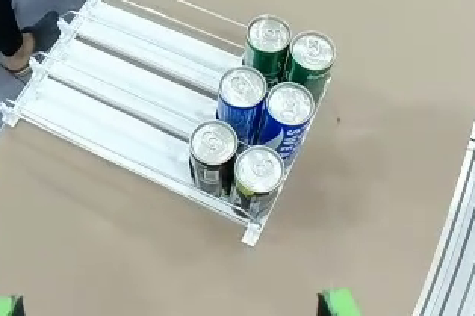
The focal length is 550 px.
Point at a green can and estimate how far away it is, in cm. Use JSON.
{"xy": [270, 35], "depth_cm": 60.5}
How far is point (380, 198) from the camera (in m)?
0.665
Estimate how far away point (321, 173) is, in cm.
68.4
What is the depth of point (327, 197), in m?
0.671
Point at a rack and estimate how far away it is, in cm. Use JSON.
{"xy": [126, 85], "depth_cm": 74.2}
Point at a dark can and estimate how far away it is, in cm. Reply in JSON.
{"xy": [212, 144], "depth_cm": 57.5}
